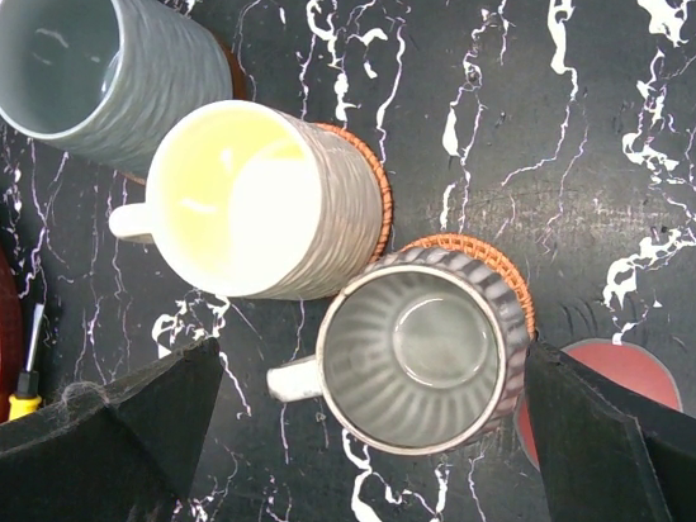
What's the minimum gripper opening that fits around the pale grey cup at pixel <412, 371>? around 88 mm
From the woven coaster at pixel <378, 174>, how far is the pale grey cup at pixel <412, 371>? around 117 mm
